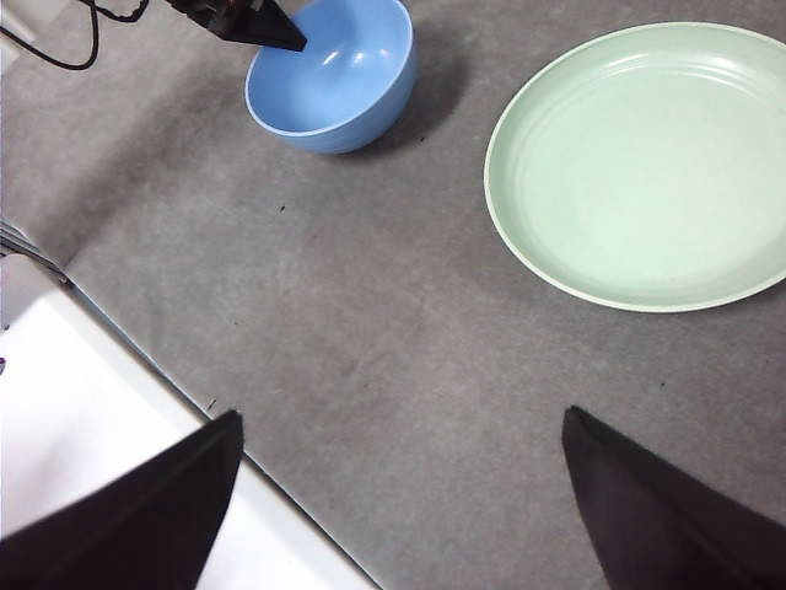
**Compute the displacement from the fingertips to the green plate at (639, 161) in the end-effector frame. (Unit: centimeters) Return JSON. Positive means right and down and forward.**
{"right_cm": 15.0, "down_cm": -2.2, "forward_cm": 25.6}

**Say whether I should move up or down, in my camera's view, to point at the blue bowl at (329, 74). Return JSON.**
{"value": "up"}

**Could you tell me how far to the left or right the blue bowl is from the fingers? (Unit: centimeters) Return JSON. Positive means right.**
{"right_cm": -6.1}

